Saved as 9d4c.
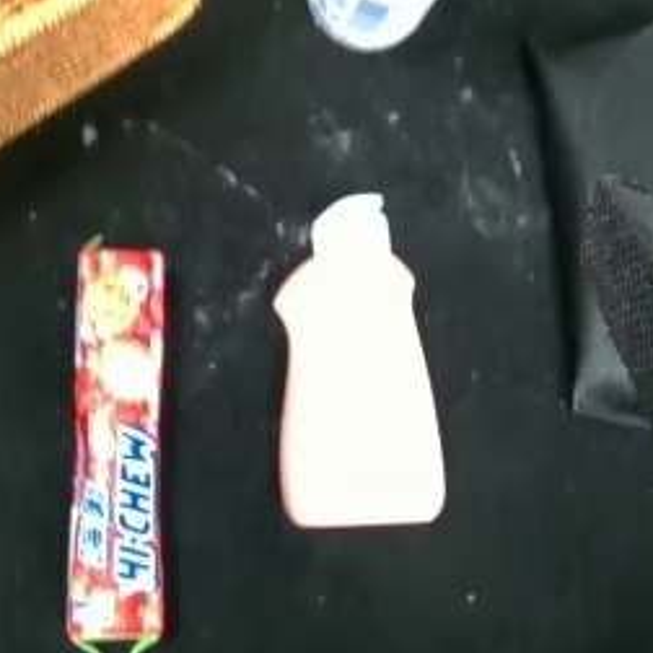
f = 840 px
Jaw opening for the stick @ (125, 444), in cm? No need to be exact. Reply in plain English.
Looks like 3 cm.

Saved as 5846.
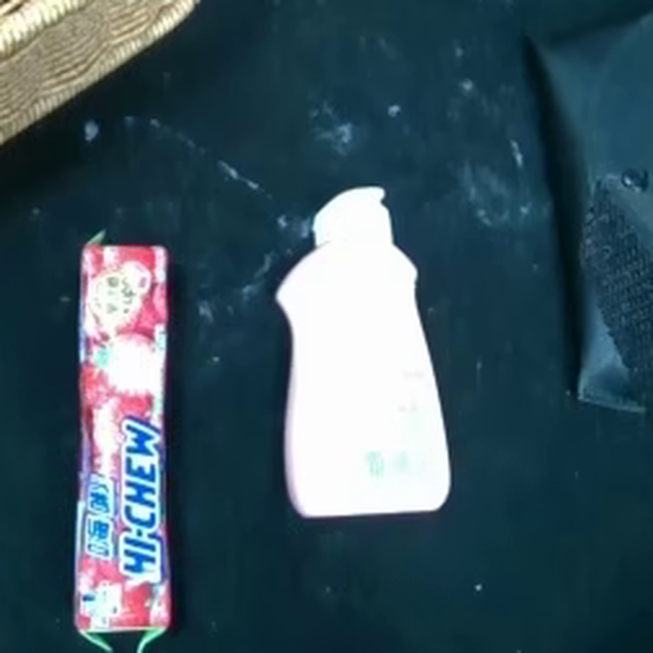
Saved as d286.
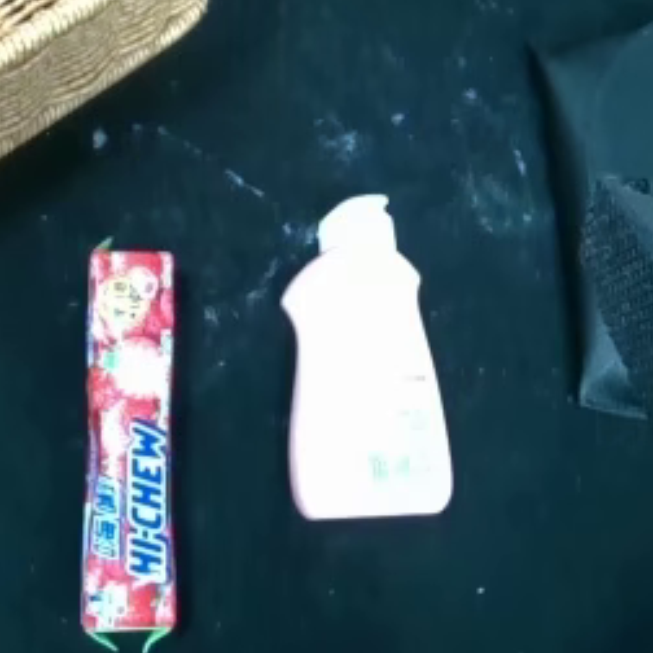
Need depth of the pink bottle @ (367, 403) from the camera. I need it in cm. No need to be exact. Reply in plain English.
Estimated at 28 cm.

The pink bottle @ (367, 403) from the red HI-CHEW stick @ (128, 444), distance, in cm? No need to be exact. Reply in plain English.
Somewhere around 8 cm.

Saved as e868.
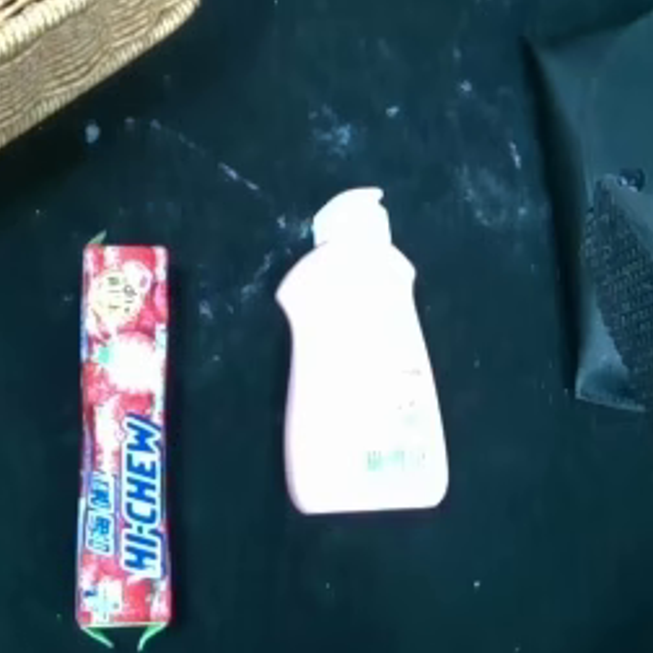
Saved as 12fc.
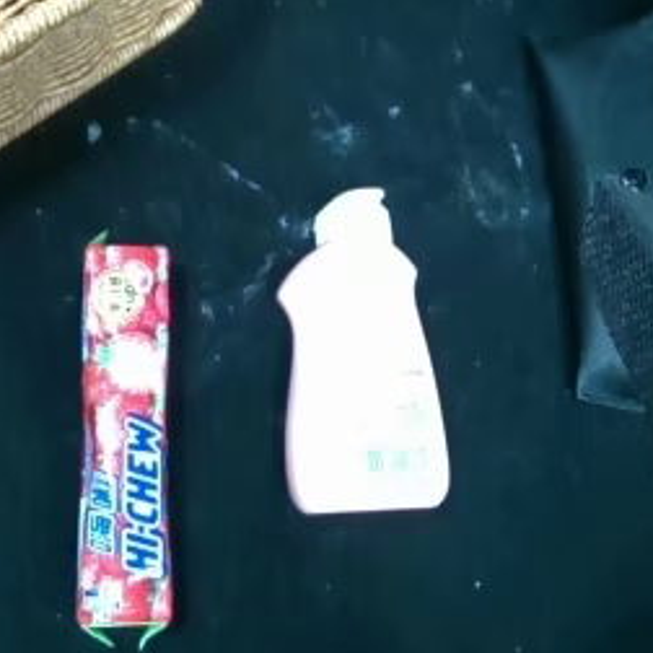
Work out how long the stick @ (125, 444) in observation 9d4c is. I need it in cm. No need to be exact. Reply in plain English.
Roughly 13 cm.

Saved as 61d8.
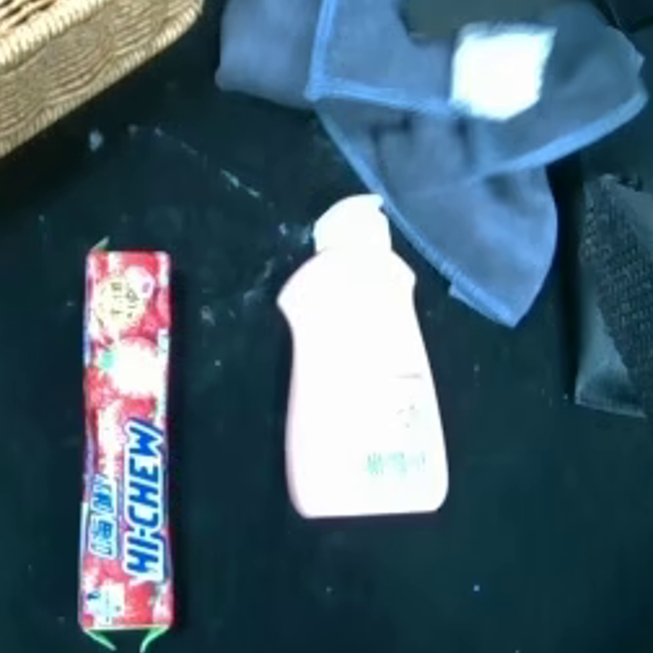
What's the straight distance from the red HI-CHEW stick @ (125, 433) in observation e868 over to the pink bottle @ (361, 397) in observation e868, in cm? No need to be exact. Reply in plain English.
Just about 8 cm.

